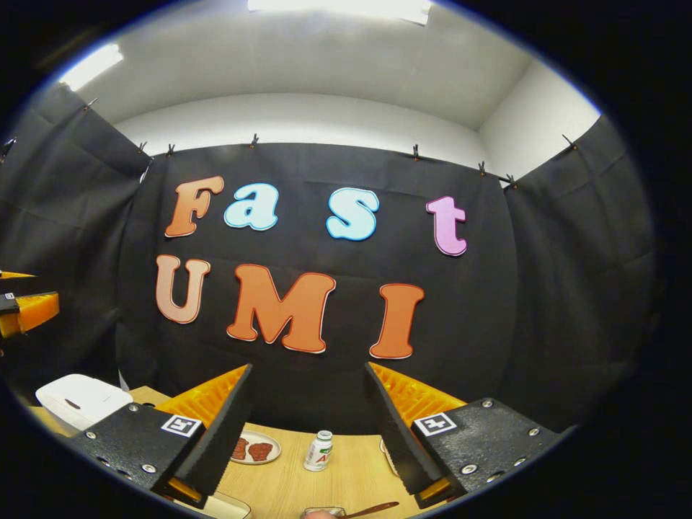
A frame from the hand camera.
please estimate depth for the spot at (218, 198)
about 0.858 m
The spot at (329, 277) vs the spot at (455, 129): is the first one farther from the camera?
no
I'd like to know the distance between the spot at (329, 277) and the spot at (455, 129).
about 2.580 m
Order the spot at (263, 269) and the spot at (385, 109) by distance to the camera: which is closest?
the spot at (263, 269)
